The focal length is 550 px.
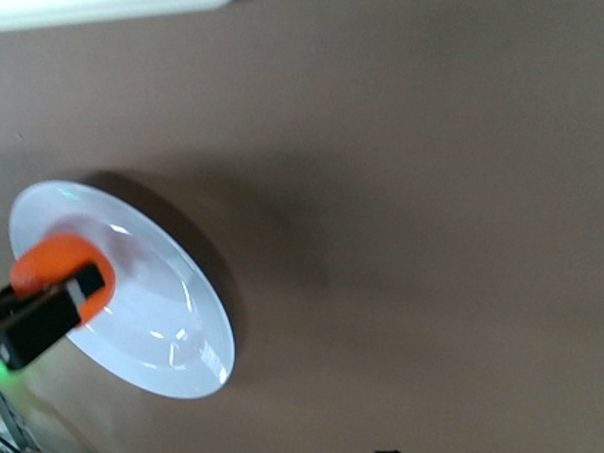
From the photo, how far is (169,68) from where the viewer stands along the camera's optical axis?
1.075 feet

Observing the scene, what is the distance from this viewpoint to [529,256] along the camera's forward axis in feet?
0.973

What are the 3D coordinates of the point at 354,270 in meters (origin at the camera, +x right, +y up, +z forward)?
(0.032, -0.028, 0.351)

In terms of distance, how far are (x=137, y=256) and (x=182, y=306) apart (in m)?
0.053

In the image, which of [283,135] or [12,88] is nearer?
[283,135]

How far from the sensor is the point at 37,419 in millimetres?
777

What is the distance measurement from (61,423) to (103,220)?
0.490 metres

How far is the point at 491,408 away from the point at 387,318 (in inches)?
3.55

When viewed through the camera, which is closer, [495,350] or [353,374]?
[495,350]

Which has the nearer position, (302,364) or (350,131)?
(350,131)

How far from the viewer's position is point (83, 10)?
12.93 inches

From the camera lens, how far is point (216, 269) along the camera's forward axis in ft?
1.336

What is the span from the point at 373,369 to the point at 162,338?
185 millimetres

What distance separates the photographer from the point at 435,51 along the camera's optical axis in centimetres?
26.2

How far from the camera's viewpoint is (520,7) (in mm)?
239

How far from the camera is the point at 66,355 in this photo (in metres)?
0.608

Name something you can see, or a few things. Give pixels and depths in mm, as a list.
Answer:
- held orange [58, 263]: 384 mm
- plate [176, 330]: 448 mm

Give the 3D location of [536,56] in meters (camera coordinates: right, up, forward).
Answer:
(0.098, 0.072, 0.246)
